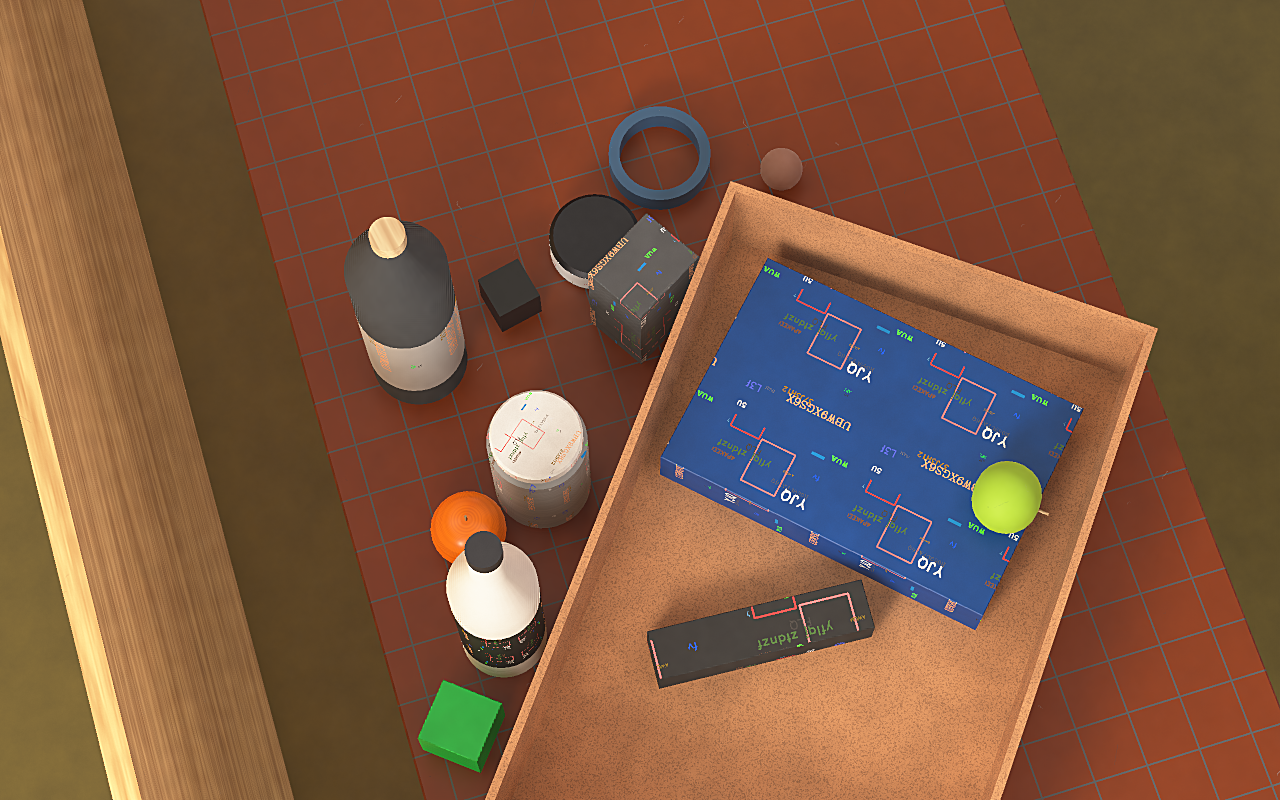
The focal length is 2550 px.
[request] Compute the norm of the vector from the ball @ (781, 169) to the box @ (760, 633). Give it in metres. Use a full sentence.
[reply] The ball @ (781, 169) and the box @ (760, 633) sit about 0.44 m from each other.
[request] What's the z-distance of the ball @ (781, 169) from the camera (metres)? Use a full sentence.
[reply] The ball @ (781, 169) is at a depth of 2.38 m.
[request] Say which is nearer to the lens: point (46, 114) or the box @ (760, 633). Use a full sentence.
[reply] Comparing point (46, 114) and the box @ (760, 633), the smaller distance from the camera belongs to the box @ (760, 633).
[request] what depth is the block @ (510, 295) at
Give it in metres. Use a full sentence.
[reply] In camera coordinates, the block @ (510, 295) has a depth of 2.34 m.
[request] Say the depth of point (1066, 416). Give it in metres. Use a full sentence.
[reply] Looking through the camera, point (1066, 416) is about 2.29 m away.
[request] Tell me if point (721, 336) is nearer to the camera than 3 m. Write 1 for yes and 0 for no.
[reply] 1
